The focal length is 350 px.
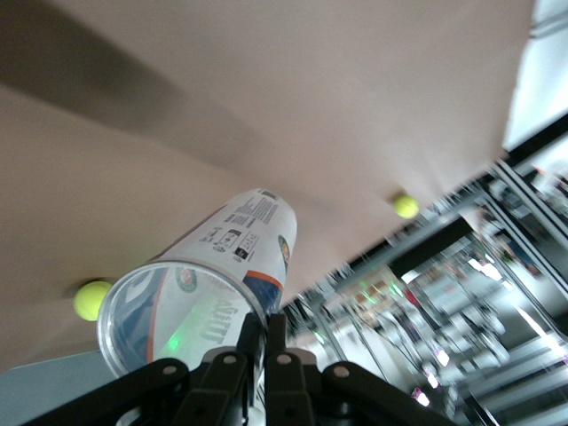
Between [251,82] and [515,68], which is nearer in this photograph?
[251,82]

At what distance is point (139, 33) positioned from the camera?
291 mm

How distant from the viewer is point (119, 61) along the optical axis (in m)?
0.30

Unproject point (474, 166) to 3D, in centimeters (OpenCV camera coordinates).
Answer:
(63.2, -17.0, 115.2)

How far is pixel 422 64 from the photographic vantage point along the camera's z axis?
0.52 metres

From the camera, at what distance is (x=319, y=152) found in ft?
1.96

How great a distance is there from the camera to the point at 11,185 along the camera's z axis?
1.162 feet

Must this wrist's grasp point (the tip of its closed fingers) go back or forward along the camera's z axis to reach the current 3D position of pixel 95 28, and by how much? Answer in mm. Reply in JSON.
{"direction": "forward", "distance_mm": 108}

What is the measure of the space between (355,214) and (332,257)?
1.090 ft

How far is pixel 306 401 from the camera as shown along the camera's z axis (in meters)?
0.09

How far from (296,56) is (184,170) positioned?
0.21m

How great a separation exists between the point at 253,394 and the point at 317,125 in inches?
17.77

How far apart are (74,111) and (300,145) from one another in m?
0.32

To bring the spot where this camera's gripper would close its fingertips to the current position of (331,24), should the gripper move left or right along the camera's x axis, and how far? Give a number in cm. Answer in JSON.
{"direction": "right", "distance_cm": 6.0}

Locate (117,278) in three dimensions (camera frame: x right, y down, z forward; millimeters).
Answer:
(-309, 112, 624)

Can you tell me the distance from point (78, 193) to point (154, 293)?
0.949 feet

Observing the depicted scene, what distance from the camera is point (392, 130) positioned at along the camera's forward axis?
2.159 feet

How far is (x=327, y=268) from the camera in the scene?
1.35 meters

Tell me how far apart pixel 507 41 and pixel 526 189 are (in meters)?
0.77

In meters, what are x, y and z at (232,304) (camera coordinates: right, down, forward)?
(-0.035, 0.057, 0.223)

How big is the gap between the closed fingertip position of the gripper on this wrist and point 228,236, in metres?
0.06

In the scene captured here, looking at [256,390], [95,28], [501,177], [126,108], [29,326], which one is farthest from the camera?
[501,177]

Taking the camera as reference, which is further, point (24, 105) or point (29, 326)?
point (29, 326)

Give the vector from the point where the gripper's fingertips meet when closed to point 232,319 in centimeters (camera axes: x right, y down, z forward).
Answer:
(-2.3, 0.2, 4.9)

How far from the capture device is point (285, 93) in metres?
0.44

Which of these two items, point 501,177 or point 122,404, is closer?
point 122,404

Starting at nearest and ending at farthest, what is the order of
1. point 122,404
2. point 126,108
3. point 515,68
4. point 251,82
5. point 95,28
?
point 122,404
point 95,28
point 126,108
point 251,82
point 515,68
